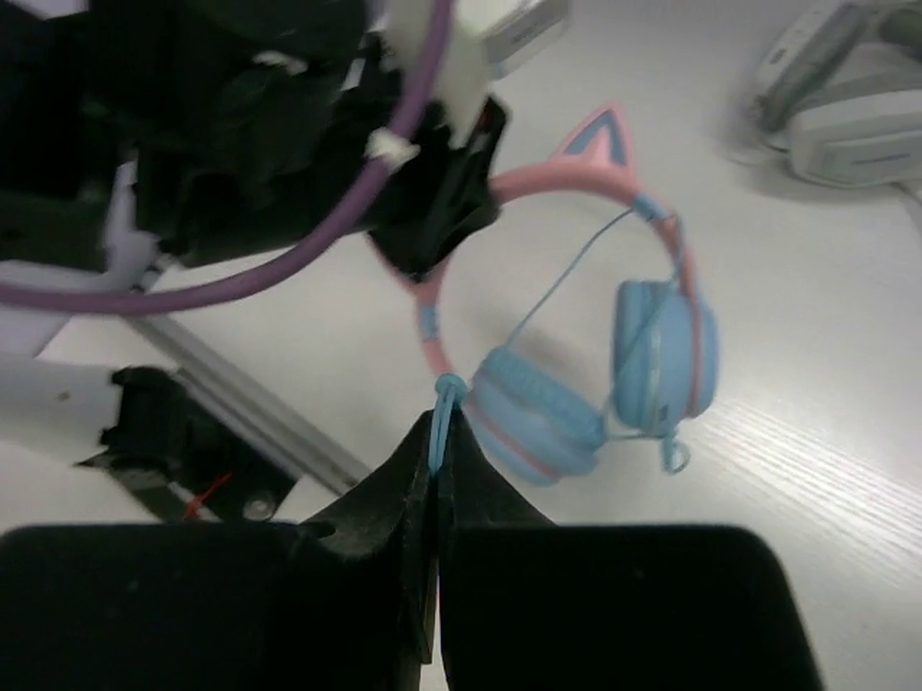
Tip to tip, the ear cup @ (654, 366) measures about 8.9 cm.
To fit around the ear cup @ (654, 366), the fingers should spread 4.2 cm.
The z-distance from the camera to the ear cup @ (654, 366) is 31.1 cm.
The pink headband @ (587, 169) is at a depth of 33.4 cm.
